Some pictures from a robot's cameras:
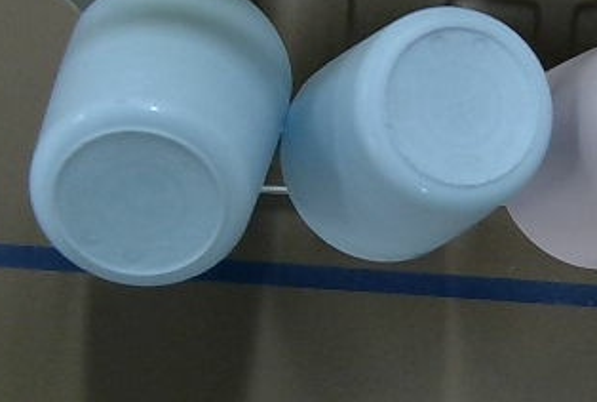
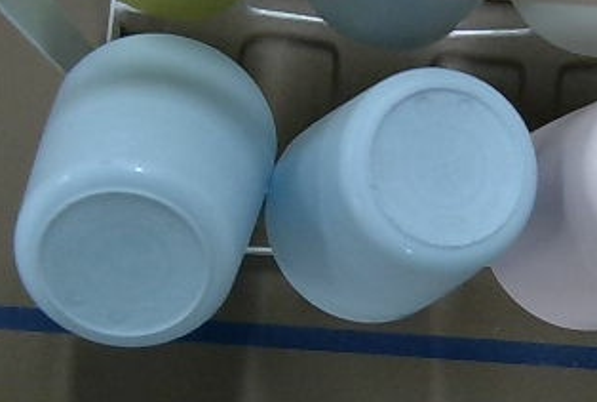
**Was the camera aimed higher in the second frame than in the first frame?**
Yes

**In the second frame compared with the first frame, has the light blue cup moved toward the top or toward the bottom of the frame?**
Toward the bottom

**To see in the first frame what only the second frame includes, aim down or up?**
Up

